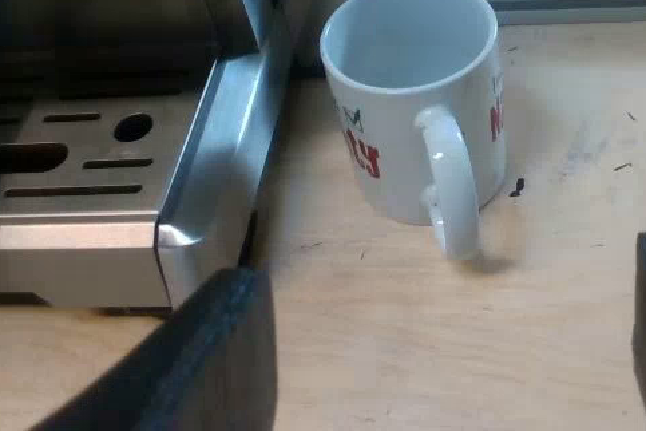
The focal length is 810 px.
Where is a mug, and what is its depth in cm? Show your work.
Position in the image: (399, 139)
Edges: (342, 131), (503, 112)
Size in pixels = √((503 − 342)² + (131 − 112)²) = 162 px
Actual size ≈ 7.7 cm
Depth = focal length × actual size ÷ size in pixels = 810 × 7.7 ÷ 162 = 38.5 cm
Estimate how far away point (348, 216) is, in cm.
42.0
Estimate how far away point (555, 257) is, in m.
0.389
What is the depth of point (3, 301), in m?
0.403
